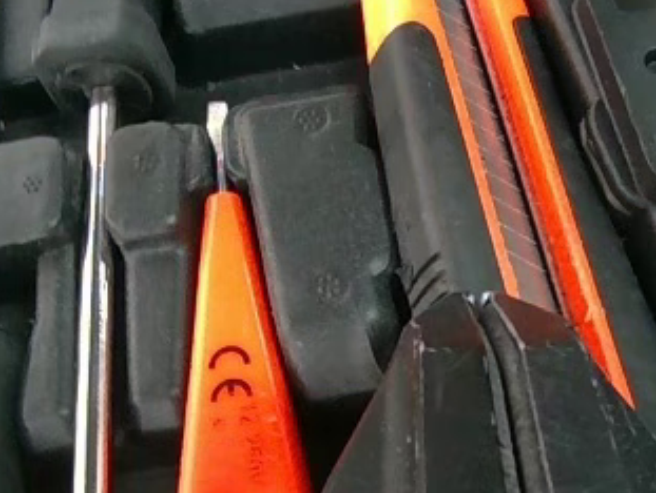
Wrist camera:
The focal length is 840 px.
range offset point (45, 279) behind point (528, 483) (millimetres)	65
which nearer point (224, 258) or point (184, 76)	point (224, 258)
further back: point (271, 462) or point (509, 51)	point (509, 51)
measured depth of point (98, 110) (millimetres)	141
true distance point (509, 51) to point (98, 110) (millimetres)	67
